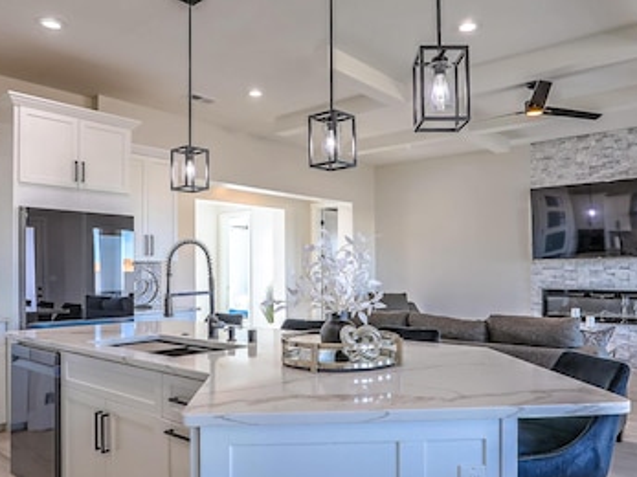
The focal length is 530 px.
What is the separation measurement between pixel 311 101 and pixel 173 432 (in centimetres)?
425

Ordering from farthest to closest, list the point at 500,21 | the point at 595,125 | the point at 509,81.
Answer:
the point at 595,125, the point at 509,81, the point at 500,21

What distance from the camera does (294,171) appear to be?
7148 mm

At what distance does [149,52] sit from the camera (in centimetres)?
427

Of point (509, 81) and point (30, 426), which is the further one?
point (509, 81)

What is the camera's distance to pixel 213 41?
4120 millimetres

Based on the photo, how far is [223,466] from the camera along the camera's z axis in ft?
4.34

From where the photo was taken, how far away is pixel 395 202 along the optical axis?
28.1 feet

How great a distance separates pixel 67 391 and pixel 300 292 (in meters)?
1.40

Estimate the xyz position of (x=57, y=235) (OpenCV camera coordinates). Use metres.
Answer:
(-2.01, -0.01, 4.16)

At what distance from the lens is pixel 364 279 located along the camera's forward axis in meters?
1.87

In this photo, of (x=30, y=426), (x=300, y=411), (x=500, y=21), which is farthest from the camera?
(x=500, y=21)

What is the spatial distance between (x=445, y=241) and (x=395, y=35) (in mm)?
4502

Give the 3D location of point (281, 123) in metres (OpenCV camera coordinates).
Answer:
(-0.41, -1.30, 6.20)

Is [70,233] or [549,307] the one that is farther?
[549,307]

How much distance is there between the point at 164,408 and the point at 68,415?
2.80 ft

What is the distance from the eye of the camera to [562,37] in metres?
4.07

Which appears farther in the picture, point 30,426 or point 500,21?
point 500,21

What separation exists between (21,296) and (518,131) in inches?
224

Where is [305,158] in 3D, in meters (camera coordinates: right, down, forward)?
(-0.17, -1.05, 7.21)

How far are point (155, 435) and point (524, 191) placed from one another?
648 cm

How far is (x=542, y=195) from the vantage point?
7.06 metres

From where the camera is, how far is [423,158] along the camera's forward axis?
27.1 feet
